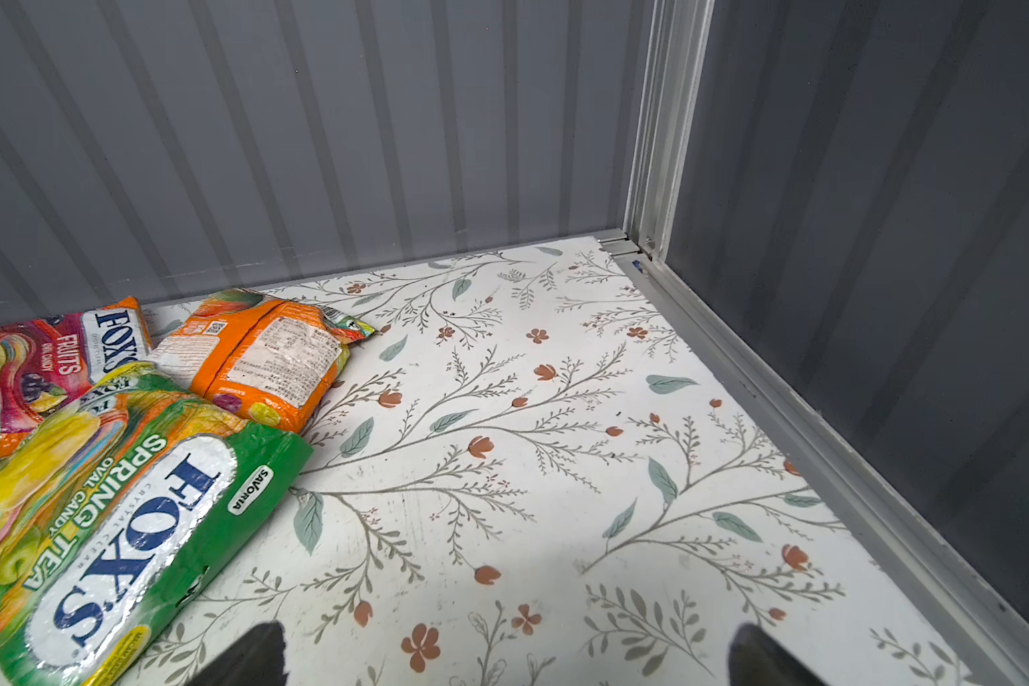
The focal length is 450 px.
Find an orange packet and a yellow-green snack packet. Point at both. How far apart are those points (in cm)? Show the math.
Orange packet: at (259, 352), depth ≈ 28.5 cm
Yellow-green snack packet: at (72, 549), depth ≈ 19.2 cm
Difference in the image plane ≈ 9.1 cm
Depth difference = 28.5 − 19.2 = 9.3 cm
Distance = √(difference in the image plane² + depth difference²) = √(9.1² + 9.3²) = 13.0 cm
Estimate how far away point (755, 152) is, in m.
0.345
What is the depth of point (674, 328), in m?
0.348
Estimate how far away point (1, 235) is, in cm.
37.5
